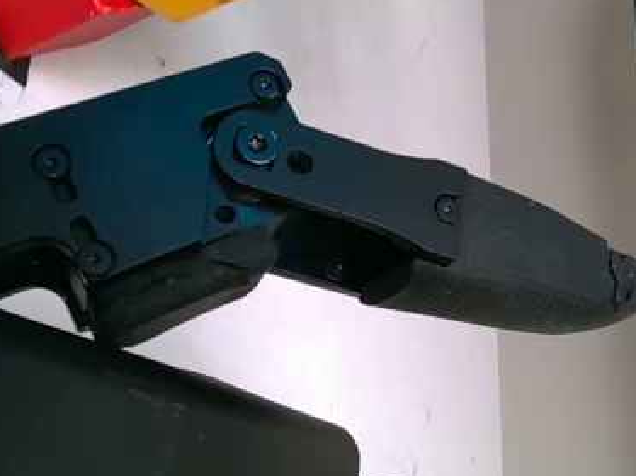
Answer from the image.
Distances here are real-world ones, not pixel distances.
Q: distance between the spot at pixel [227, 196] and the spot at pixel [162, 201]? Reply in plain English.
About 0.9 cm.
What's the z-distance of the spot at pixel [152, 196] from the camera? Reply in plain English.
Roughly 8.3 cm from the viewpoint.
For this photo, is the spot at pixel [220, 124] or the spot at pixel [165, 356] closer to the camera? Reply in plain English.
The spot at pixel [220, 124] sits closer.
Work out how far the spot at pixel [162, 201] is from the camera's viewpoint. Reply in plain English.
I'd say 8.3 cm.
